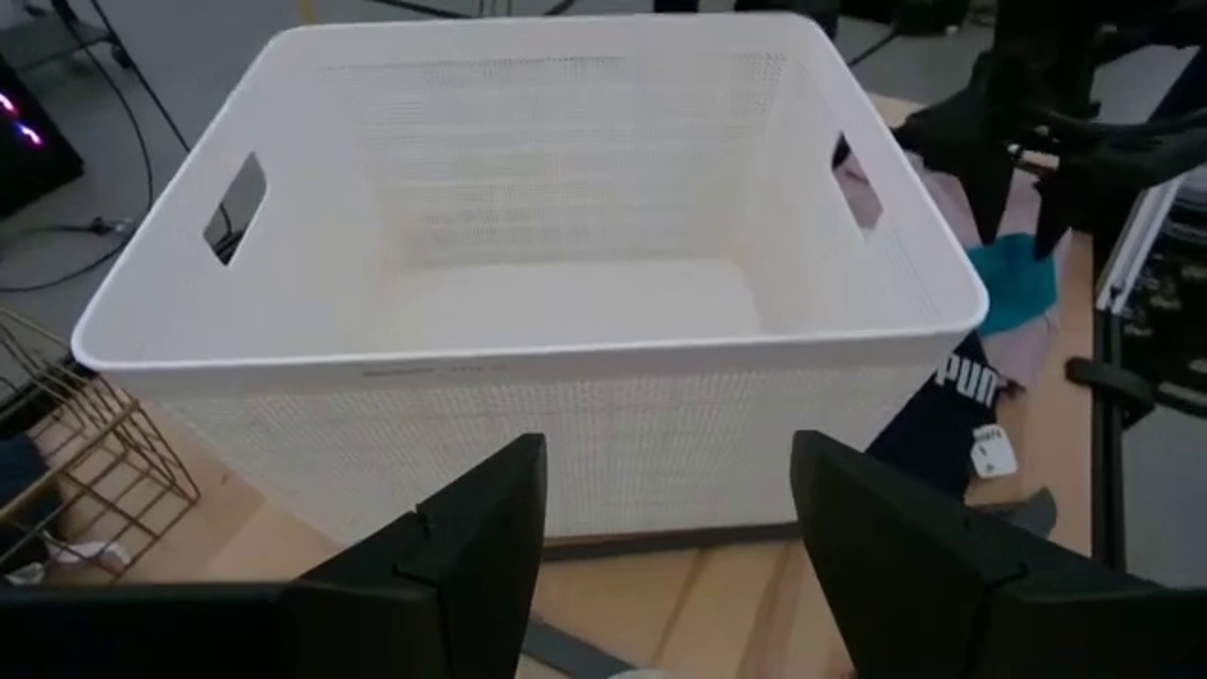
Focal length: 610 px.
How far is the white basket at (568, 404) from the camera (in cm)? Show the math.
Actual span ≈ 37.2 cm
Edges: (99, 293), (969, 263)
Apparent span = √((969 − 99)² + (293 − 263)²) = 871 px
Distance from the camera = focal length × actual span / apparent span = 610 × 37.2 / 871 = 26.1 cm
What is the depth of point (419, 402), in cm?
25.8
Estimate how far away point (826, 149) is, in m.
0.40
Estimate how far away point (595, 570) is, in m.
0.40
